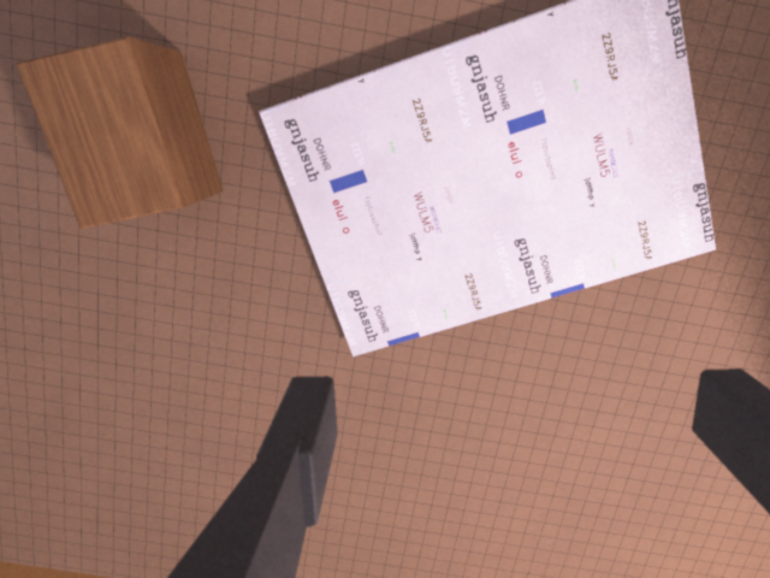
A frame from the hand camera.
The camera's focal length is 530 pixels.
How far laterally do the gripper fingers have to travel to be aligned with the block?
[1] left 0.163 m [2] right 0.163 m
1
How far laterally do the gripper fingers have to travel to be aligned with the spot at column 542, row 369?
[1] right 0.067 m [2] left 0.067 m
1
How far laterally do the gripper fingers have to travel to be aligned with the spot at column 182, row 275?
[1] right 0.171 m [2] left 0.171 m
2
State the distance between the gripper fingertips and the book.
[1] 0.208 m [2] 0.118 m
1
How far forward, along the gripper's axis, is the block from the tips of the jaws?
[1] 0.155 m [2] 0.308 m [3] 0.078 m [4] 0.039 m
1
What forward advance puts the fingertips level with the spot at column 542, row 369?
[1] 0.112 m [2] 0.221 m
2
